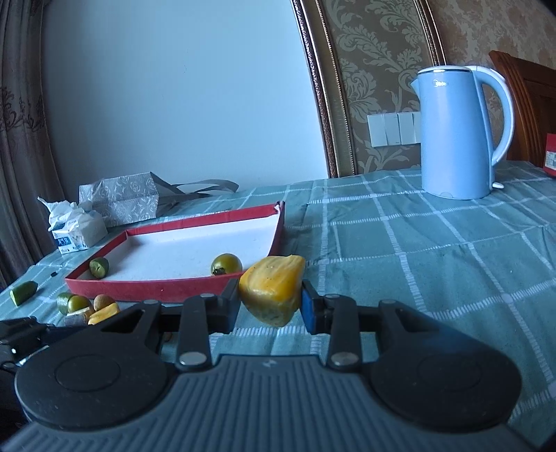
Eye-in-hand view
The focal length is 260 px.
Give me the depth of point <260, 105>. 29.4in
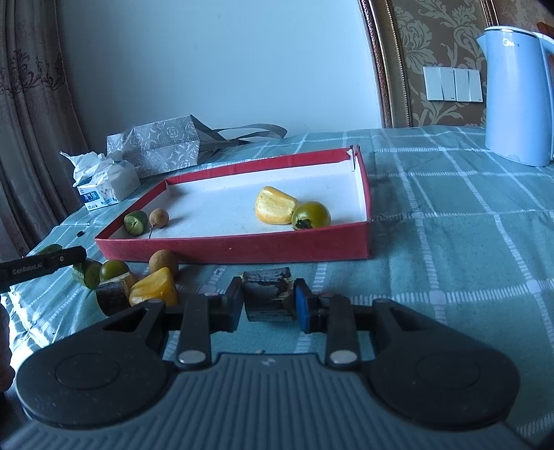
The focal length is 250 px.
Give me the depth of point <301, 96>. 27.3in
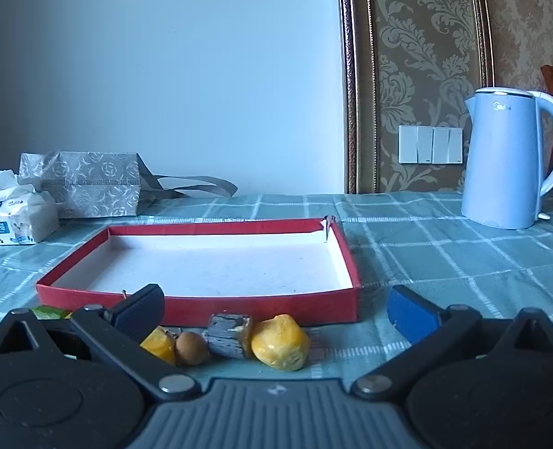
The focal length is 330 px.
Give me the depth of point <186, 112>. 32.4in
